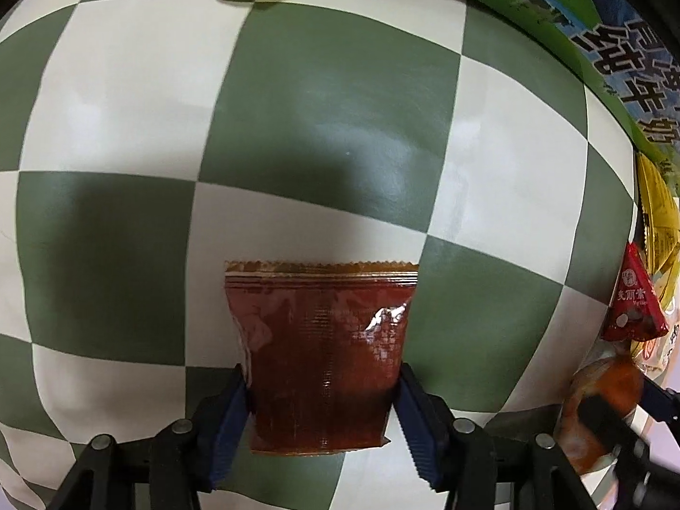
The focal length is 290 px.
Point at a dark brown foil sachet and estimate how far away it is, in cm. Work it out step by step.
Pixel: (322, 333)
Edge pixels: (245, 358), (401, 358)
Apparent size = 401 - 245 = 156 px
Actual size: about 5.2 cm
Depth = focal length * actual size / apparent size = 290 * 5.2 / 156 = 9.7 cm
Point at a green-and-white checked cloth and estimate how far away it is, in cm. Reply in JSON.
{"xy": [139, 130], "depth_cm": 8.2}
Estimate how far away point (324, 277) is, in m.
0.09
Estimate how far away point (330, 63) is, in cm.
8.2
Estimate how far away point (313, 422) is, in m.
0.10
